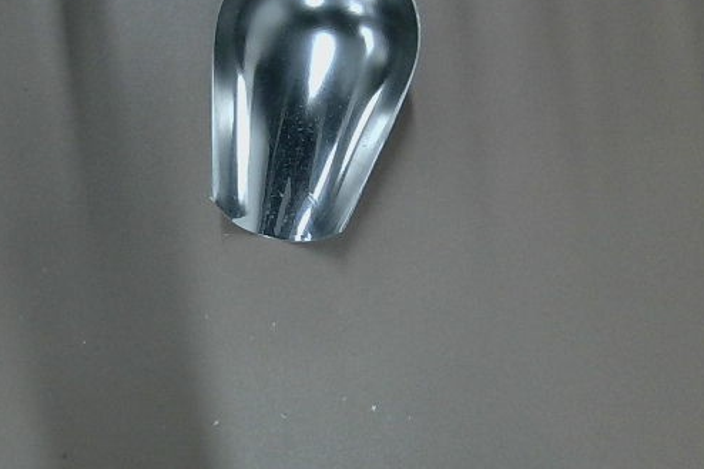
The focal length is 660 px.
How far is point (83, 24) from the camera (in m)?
0.353
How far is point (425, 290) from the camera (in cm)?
35.2
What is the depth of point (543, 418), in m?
0.352
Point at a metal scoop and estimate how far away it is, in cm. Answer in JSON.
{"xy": [317, 43], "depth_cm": 32.6}
